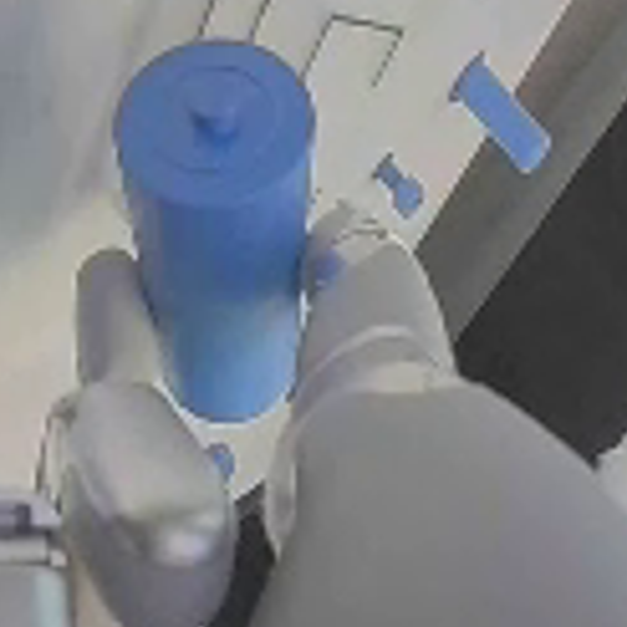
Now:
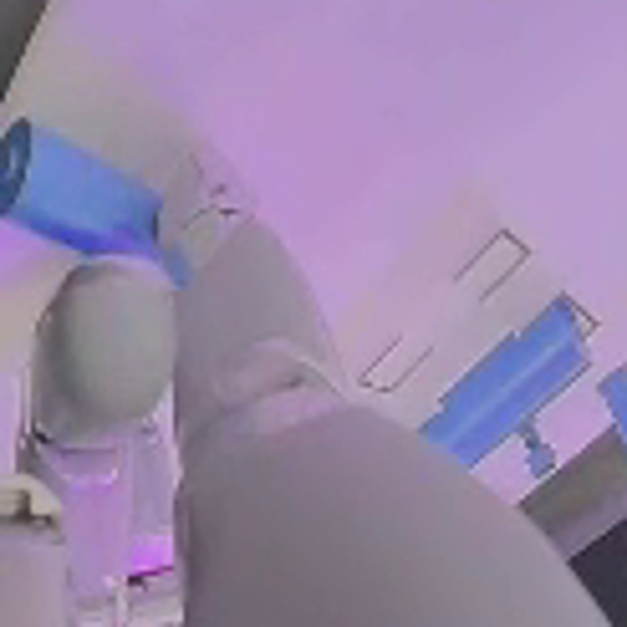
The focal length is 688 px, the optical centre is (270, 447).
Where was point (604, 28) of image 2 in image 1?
out of view
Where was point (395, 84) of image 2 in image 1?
out of view
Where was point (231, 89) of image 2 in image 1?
out of view
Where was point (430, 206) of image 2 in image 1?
out of view
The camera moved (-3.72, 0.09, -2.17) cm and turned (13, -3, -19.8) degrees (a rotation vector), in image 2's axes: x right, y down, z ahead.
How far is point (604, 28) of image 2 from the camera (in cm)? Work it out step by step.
Match in image 1: out of view, so can't triangulate
Estimated depth ≈ 14.1 cm
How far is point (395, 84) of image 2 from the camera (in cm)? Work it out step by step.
Match in image 1: out of view, so can't triangulate
Estimated depth ≈ 13.2 cm
